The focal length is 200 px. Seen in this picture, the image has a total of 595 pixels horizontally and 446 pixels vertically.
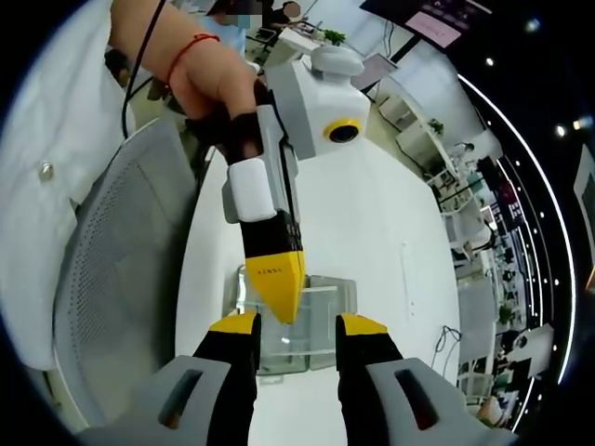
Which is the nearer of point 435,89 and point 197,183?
point 197,183

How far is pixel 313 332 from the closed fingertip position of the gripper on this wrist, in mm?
200

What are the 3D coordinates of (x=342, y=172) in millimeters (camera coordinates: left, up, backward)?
(-131, 161, -549)

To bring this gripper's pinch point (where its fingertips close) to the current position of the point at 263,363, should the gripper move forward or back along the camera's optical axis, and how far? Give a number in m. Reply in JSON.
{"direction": "forward", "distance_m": 0.124}

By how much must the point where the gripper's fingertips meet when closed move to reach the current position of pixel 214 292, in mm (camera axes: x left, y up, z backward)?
(130, -36, -140)

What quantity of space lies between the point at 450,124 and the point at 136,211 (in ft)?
20.68

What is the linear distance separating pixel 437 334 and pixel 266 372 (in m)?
0.68

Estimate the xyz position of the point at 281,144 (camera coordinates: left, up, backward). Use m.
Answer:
(0.013, 0.062, -0.139)

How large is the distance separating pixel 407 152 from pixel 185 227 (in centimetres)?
402.7

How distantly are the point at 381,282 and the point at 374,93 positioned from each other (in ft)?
16.46

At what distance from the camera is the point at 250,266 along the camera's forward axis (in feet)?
0.34

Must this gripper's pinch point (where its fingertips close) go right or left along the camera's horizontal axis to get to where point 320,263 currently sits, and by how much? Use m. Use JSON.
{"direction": "right", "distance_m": 0.040}

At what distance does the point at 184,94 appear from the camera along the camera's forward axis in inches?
4.07

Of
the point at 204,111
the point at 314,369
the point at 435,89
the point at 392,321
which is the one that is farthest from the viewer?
the point at 435,89

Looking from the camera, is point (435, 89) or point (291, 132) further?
point (435, 89)

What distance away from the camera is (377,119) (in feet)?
11.34

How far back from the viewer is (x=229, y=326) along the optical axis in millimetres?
83

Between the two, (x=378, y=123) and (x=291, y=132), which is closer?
(x=291, y=132)

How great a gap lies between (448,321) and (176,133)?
107.0 centimetres

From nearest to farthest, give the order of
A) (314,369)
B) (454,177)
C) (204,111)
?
(204,111) < (314,369) < (454,177)

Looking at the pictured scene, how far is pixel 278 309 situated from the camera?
0.11 metres

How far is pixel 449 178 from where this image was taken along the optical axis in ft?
10.33

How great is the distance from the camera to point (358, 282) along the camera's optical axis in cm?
41.4

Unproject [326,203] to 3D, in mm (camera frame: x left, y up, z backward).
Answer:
(-69, 58, -461)

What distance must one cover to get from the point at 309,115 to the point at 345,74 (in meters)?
0.04

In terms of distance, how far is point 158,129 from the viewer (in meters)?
0.17

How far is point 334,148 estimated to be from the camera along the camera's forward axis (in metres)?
0.15
